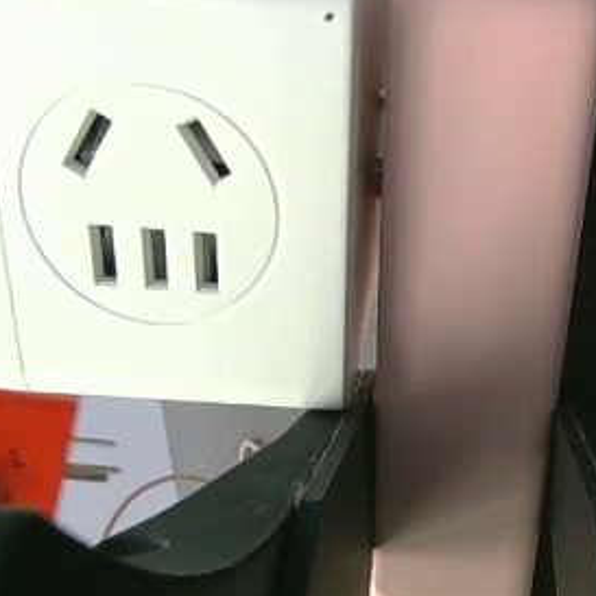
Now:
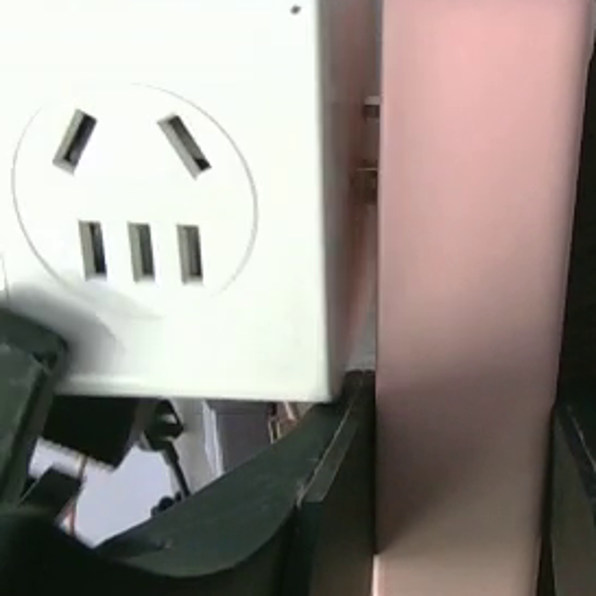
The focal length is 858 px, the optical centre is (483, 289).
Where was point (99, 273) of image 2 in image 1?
moved
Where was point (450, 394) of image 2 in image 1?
moved
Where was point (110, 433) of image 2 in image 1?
moved
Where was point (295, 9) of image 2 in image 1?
moved
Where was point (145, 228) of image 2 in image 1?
moved
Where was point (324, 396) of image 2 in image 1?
moved
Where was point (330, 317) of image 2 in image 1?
moved
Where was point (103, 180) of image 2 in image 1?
moved
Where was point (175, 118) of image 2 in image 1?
moved
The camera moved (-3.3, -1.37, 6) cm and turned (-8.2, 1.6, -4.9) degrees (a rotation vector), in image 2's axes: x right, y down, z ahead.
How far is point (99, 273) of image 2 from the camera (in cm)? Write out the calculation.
Match in image 1: it moved, so can't triangulate
Depth by eye: about 11.0 cm
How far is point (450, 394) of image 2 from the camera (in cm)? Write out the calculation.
Match in image 1: it moved, so can't triangulate
Depth by eye: about 12.7 cm
